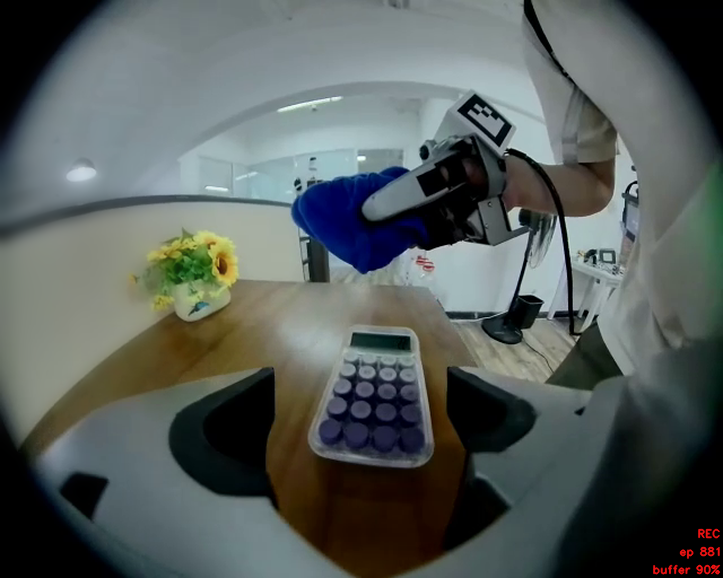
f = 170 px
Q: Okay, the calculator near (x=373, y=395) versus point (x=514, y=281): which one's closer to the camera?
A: calculator near (x=373, y=395)
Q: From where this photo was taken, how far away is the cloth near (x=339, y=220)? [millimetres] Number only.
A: 145
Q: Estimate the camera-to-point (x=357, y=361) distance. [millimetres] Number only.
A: 172
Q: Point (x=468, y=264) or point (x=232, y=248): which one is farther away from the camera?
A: point (x=468, y=264)
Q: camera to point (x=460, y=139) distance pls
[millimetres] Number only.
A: 106
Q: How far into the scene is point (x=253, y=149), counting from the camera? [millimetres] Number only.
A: 2689
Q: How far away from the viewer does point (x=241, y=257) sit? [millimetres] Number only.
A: 523
